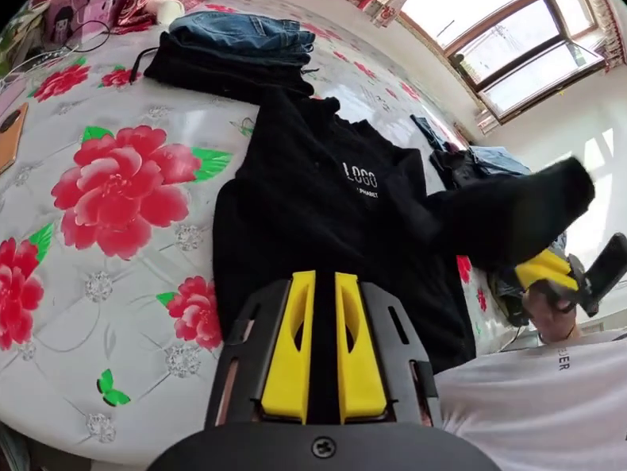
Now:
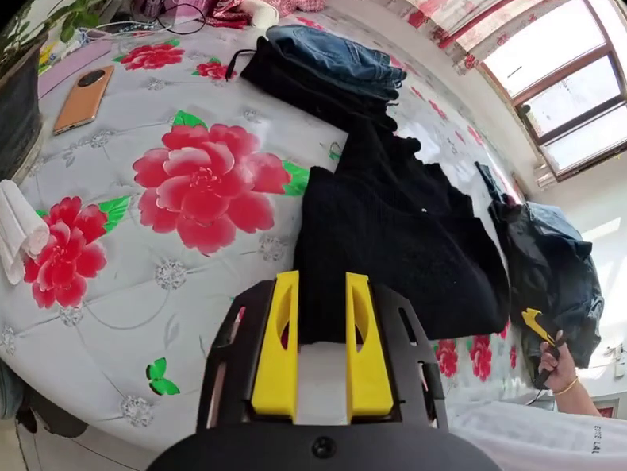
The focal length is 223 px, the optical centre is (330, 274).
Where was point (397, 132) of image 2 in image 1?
[314, 95]
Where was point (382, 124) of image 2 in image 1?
[296, 89]
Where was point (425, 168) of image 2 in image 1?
[352, 127]
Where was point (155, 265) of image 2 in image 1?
[84, 281]
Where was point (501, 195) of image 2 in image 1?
[443, 144]
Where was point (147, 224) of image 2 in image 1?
[70, 244]
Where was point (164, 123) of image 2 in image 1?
[75, 142]
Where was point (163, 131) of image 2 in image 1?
[74, 150]
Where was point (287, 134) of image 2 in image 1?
[195, 121]
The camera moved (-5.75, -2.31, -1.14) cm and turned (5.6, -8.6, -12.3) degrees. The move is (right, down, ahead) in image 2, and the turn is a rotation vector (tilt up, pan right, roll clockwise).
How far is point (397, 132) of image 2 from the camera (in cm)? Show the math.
In image 1: (314, 95)
Lens distortion: too large to triangulate
Depth by eye ≈ 65.4 cm
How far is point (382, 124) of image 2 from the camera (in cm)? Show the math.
In image 1: (296, 89)
Lens distortion: too large to triangulate
Depth by eye ≈ 52.5 cm
